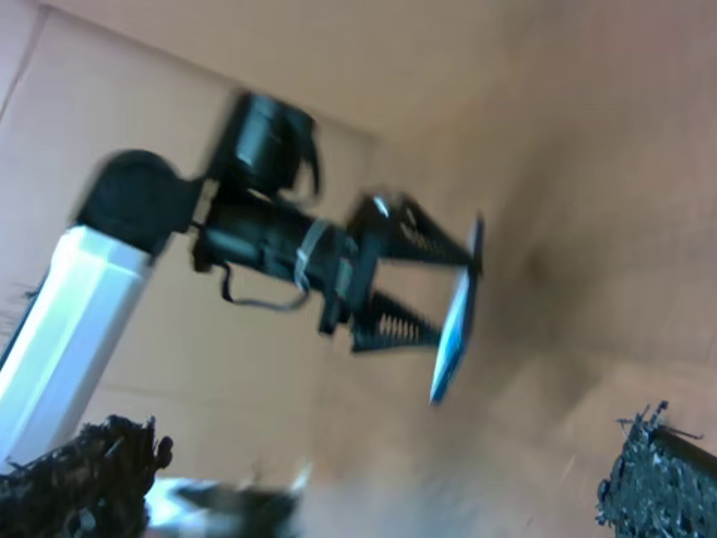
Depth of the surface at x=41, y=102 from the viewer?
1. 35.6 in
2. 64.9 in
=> 1
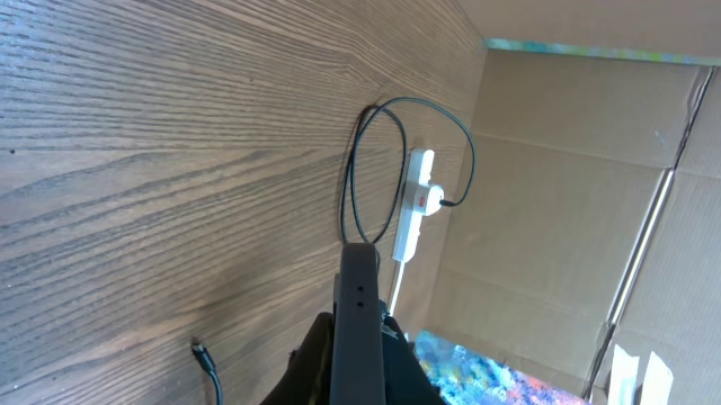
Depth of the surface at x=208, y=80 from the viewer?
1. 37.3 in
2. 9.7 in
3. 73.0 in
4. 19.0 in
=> 2
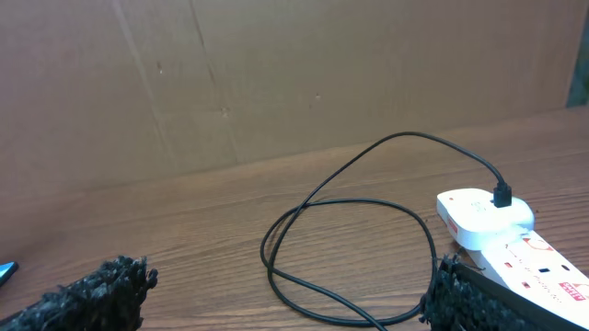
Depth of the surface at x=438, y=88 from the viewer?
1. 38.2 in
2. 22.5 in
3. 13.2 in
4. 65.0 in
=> 2
